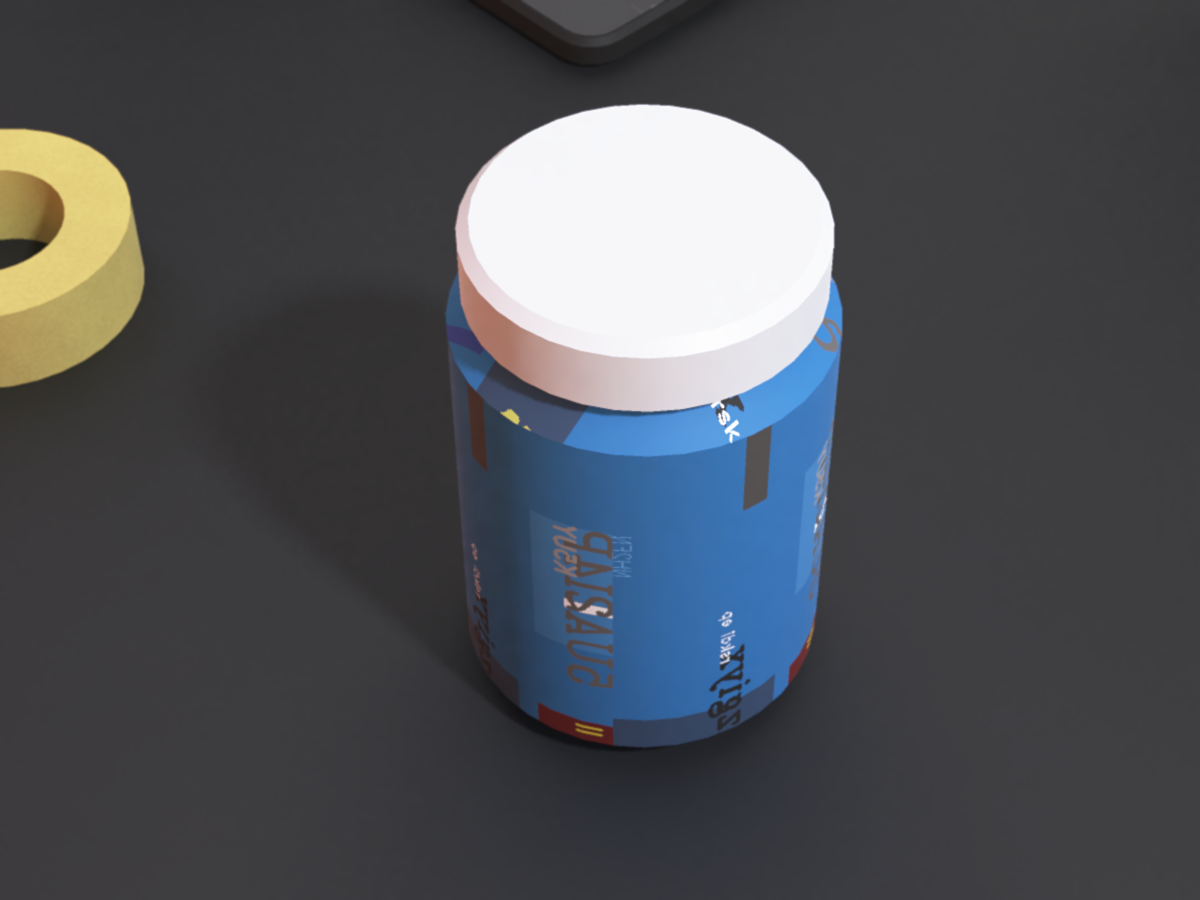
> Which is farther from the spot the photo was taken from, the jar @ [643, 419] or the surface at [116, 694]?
surface at [116, 694]
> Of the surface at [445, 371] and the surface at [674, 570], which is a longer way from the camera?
surface at [445, 371]
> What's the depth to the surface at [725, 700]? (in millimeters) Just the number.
399
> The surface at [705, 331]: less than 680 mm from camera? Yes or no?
yes
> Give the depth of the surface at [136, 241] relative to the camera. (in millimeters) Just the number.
487
